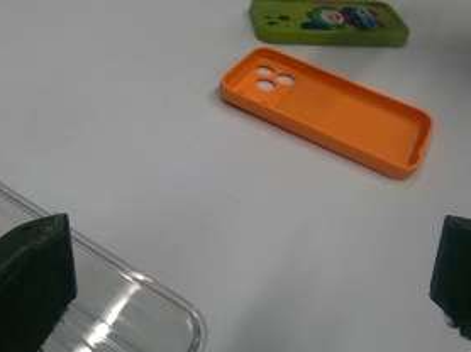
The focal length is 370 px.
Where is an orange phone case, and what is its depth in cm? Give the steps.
Pixel: (334, 109)
Endpoints: (231, 69), (425, 152)
Span in pixels = sqrt((425 - 231)^2 + (152 - 69)^2) = 211 px
Actual span: about 15.8 cm
Depth = focal length * actual span / span in pixels = 370 * 15.8 / 211 = 27.7 cm
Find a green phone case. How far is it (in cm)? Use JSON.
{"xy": [327, 21], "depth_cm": 35.8}
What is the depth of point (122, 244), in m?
0.198
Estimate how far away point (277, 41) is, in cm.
34.5
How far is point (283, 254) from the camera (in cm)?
20.2
